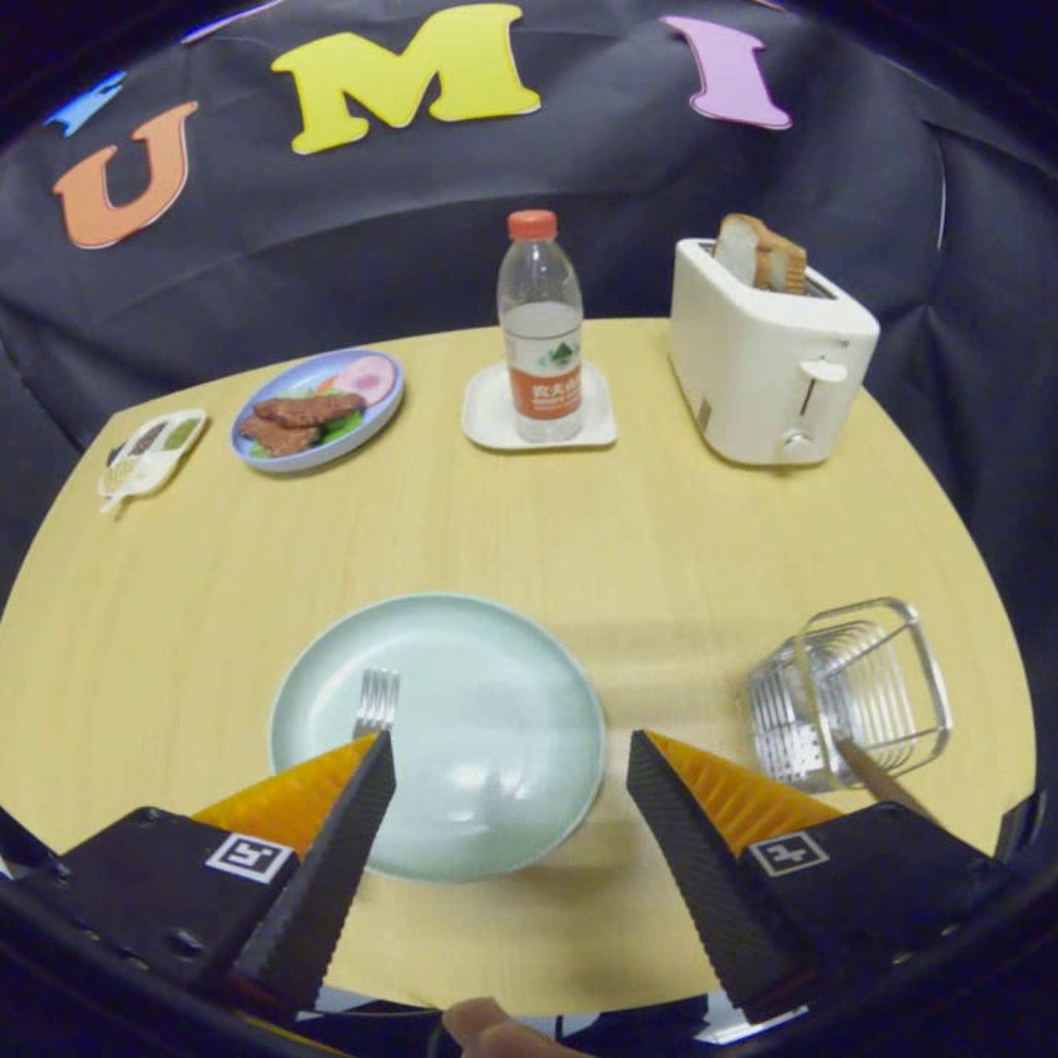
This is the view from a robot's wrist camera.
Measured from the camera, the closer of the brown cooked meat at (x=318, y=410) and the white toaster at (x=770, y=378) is the white toaster.
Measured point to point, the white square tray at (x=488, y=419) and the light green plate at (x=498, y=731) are 32 cm apart.
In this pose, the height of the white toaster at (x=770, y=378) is 17 cm.
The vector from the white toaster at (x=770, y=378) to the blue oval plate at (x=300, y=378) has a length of 51 cm.
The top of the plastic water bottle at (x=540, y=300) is 23 cm above the work surface.
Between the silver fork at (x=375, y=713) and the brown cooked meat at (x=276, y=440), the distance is 32 cm.
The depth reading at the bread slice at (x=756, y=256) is 28 cm.
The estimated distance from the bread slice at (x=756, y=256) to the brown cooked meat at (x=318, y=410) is 44 cm.
